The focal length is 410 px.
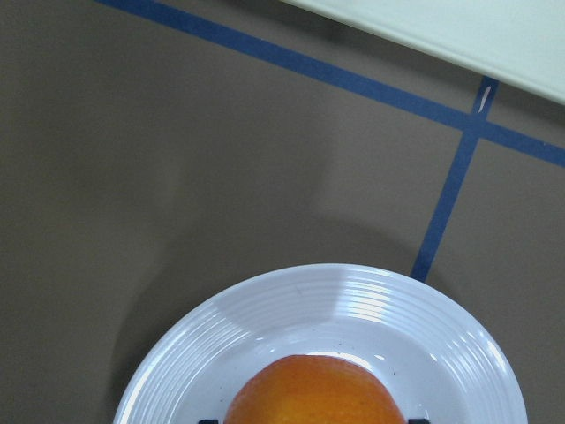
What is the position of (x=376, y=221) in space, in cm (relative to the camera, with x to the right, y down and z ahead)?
(5.3, 0.4, 23.1)

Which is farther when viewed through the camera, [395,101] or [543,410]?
[543,410]

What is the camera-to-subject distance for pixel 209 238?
0.23 m

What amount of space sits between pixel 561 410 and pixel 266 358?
0.19 meters

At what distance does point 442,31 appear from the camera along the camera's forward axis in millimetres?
217

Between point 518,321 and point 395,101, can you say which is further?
point 518,321

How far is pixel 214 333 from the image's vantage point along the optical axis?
197 millimetres

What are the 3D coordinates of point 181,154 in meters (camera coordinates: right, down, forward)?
(-0.054, -0.032, 0.219)

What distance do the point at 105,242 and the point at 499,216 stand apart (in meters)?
0.22

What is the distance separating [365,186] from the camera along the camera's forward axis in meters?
0.23

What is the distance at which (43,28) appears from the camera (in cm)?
20.7

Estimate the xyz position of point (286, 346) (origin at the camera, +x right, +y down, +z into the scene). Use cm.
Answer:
(0.2, 6.9, 21.4)

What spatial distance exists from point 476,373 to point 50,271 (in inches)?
9.05

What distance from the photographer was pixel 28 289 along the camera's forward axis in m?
0.22

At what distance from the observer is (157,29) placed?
8.31 inches

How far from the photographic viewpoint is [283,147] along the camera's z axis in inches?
8.75

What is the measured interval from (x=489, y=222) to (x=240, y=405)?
17.2 cm

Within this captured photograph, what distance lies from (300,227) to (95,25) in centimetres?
14.9

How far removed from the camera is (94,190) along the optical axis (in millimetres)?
218

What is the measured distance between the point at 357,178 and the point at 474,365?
11.3 centimetres

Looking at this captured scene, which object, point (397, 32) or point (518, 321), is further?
point (518, 321)
